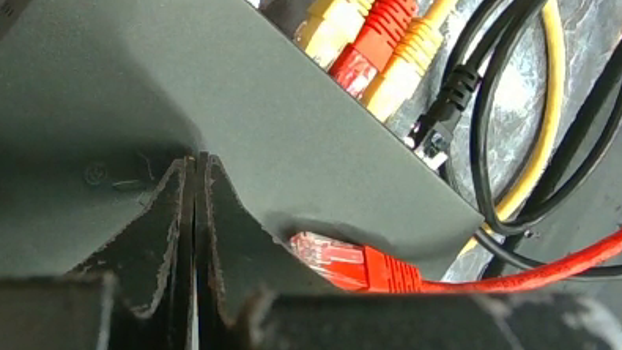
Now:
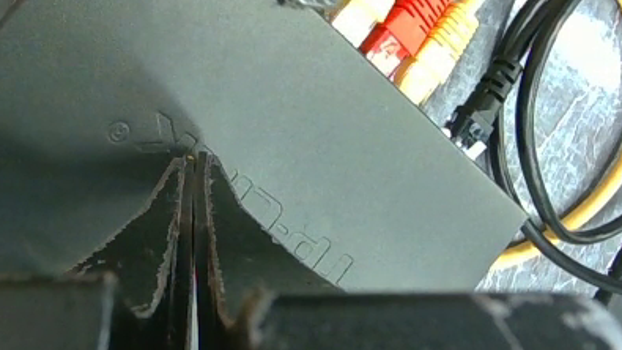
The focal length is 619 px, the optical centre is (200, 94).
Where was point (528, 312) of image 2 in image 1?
on the gripper
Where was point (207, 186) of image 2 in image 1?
on the gripper
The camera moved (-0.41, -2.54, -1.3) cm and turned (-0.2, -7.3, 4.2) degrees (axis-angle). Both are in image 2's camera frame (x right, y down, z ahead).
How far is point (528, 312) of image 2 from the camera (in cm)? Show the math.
Same point in image 1: it moves with the camera, so can't triangulate
Estimated depth ≈ 3.3 cm
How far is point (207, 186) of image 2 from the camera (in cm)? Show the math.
Same point in image 1: it moves with the camera, so can't triangulate
Estimated depth ≈ 12.3 cm
